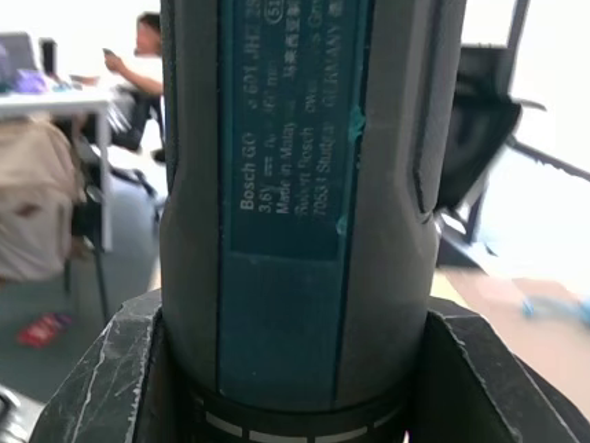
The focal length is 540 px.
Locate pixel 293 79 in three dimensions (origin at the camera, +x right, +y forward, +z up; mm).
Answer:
(0, 59, 15)

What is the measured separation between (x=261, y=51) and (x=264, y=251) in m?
0.022

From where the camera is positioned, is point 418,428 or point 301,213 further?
point 418,428

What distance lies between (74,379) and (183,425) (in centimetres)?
2.3

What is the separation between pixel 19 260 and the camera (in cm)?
124.1

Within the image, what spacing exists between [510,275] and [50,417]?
79.0 cm

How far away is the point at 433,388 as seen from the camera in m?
0.076

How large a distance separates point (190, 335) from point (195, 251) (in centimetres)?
1.2

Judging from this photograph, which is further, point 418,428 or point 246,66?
point 418,428

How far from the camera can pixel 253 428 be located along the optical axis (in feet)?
0.236

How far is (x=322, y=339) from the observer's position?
0.218 feet

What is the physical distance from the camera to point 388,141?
0.061m

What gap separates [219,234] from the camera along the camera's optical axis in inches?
2.52

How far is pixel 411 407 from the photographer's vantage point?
82 millimetres

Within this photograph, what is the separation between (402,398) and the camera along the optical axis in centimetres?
7.8

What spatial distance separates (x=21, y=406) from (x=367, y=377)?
304mm

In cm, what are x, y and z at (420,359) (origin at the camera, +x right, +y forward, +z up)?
(1.8, 8.0, -2.0)

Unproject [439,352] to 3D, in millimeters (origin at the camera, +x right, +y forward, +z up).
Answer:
(19, 75, -18)

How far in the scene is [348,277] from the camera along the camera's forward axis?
6.4 cm
